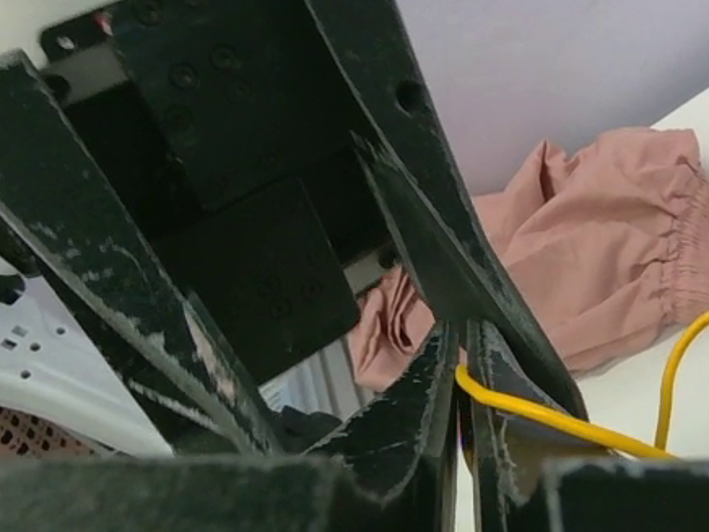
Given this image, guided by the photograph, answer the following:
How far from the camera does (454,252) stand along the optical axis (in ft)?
0.486

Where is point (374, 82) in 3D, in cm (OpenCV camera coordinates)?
(0.5, -4.1, 15.6)

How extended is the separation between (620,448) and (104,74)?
0.412 feet

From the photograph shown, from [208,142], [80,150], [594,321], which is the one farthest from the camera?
[594,321]

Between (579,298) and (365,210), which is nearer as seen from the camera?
(365,210)

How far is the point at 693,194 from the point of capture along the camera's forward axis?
1.897 feet

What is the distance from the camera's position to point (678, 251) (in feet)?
1.819

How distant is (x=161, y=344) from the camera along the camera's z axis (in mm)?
138

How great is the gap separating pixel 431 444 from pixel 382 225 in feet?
0.385

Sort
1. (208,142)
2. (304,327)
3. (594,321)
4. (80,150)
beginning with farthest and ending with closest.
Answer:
(594,321) > (304,327) > (208,142) > (80,150)

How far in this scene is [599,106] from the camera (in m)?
0.760

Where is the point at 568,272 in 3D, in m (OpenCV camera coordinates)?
(0.185, 0.006, 0.586)

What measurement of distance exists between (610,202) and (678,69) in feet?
0.928

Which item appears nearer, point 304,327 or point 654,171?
point 304,327

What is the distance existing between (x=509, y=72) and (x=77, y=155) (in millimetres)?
650

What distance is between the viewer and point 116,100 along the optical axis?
0.509ft

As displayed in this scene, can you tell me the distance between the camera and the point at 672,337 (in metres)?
0.534

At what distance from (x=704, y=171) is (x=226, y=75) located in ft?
1.993

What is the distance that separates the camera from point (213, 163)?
0.165m

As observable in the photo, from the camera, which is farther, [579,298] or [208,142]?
[579,298]

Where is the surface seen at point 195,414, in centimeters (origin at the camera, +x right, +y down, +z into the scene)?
(-2.9, 2.8, 14.1)

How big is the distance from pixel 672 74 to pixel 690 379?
415 mm

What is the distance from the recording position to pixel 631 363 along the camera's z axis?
1.772ft
